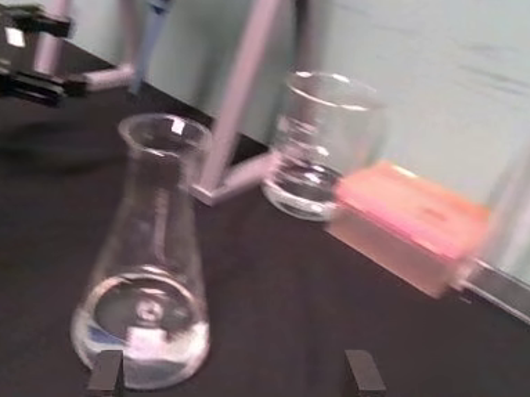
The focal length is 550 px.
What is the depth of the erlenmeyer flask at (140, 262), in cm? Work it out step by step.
Actual span ≈ 15.7 cm
Opposite edges: (140, 115), (140, 389)
Apparent span = 389 - 115 = 274 px
Depth = focal length × actual span / apparent span = 550 × 15.7 / 274 = 31.5 cm
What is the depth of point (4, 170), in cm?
49.9
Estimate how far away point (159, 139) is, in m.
0.29
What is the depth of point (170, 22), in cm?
70.1
